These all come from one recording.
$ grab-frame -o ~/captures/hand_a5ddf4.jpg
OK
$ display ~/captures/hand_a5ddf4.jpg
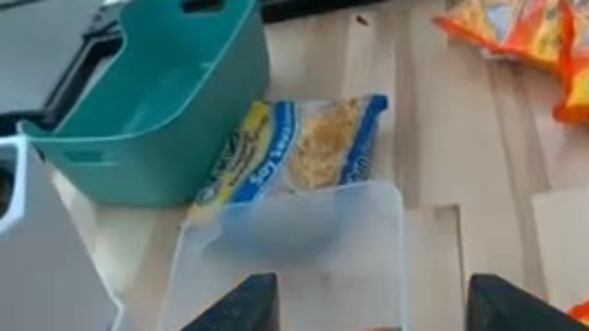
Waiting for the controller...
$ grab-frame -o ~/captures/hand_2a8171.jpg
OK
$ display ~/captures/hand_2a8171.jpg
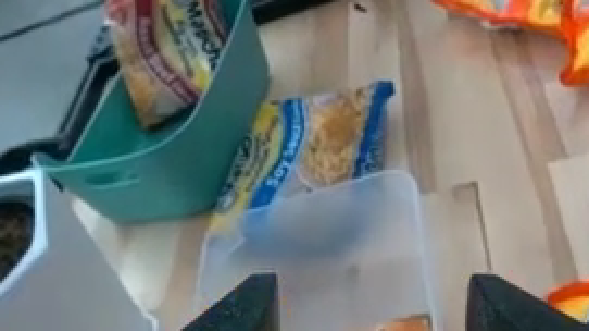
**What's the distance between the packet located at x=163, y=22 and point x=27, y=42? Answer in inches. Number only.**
121.3

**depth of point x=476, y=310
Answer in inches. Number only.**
3.9

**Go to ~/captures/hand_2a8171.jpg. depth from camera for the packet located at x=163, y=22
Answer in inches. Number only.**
23.0

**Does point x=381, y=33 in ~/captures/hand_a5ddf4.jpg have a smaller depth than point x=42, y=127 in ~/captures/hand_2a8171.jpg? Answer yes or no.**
Yes

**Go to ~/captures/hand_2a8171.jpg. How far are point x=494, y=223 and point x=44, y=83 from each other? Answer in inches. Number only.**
113.0

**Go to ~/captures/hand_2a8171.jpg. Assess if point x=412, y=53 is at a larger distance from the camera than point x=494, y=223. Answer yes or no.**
Yes

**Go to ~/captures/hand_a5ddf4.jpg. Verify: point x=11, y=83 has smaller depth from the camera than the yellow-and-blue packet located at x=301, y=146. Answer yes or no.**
No

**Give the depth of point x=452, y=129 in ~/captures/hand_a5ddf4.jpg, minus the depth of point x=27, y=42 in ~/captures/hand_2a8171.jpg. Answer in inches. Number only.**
-114.1

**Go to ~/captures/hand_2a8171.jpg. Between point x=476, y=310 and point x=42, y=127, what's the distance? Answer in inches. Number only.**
111.3

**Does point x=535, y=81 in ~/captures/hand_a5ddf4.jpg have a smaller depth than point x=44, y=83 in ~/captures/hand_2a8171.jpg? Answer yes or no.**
Yes

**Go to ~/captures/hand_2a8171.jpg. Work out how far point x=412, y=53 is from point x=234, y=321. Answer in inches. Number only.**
19.7

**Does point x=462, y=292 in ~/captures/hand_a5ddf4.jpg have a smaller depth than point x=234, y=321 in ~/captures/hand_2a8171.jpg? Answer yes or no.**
No

